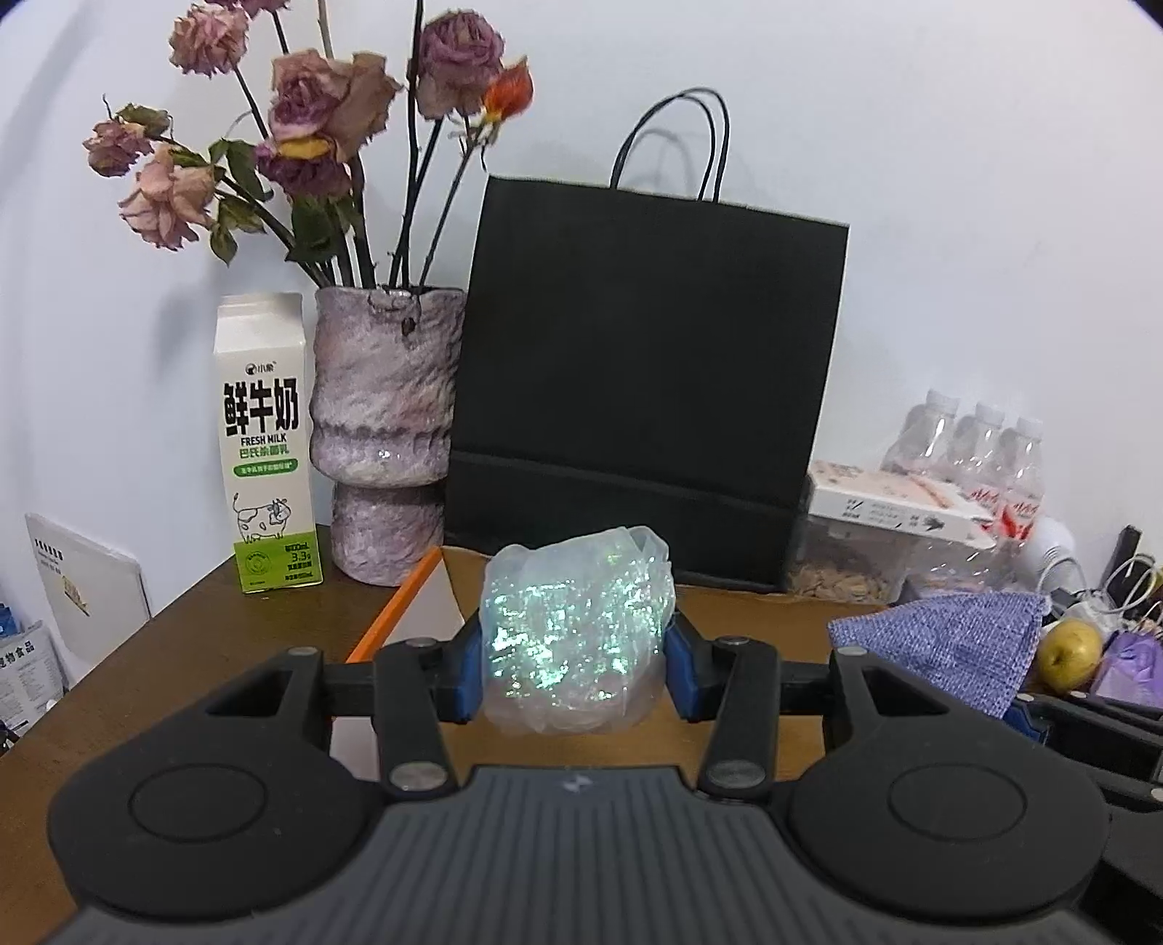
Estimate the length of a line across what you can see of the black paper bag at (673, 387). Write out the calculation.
True size ≈ 25.0 cm
Endpoints: (460, 358), (819, 408)
Apparent size = sqrt((819 - 460)^2 + (408 - 358)^2) = 362 px
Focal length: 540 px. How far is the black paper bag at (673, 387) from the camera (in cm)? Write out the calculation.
Depth = focal length * true size / apparent size = 540 * 25.0 / 362 = 37.3 cm
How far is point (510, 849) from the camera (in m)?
0.046
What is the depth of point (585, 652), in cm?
12.3
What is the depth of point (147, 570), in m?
0.624
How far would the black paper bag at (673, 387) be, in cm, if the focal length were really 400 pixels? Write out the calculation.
Depth = focal length * true size / apparent size = 400 * 25.0 / 362 = 27.6 cm
